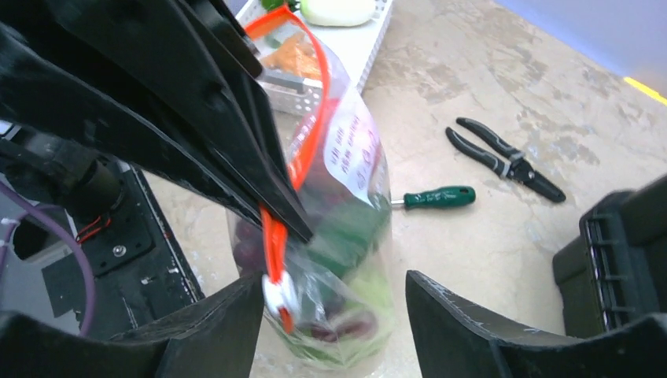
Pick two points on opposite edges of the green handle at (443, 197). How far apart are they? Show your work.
Actual size ~ 8.7 cm
Endpoints: (403, 200), (475, 195)
Size in the image = sqrt((475 - 403)**2 + (200 - 195)**2) = 72 px
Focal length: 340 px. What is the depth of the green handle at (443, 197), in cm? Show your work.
Depth = focal length * actual size / size in the image = 340 * 8.7 / 72 = 41.1 cm
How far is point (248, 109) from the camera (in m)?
0.143
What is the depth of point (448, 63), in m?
0.572
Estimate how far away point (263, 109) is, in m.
0.162
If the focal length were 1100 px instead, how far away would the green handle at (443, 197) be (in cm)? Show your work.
Depth = focal length * actual size / size in the image = 1100 * 8.7 / 72 = 132.9 cm
